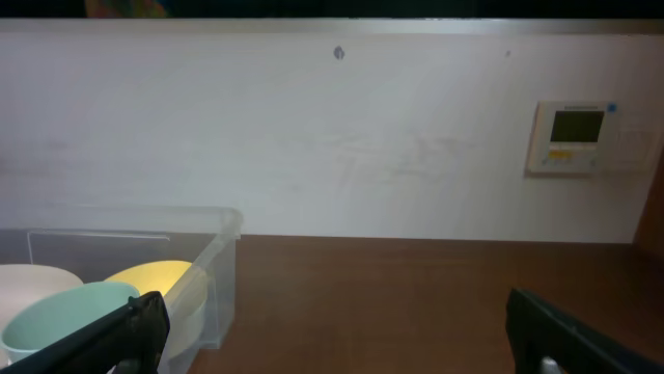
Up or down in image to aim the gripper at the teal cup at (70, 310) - down
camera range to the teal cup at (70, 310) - 10.1 inches
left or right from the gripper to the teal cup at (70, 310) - left
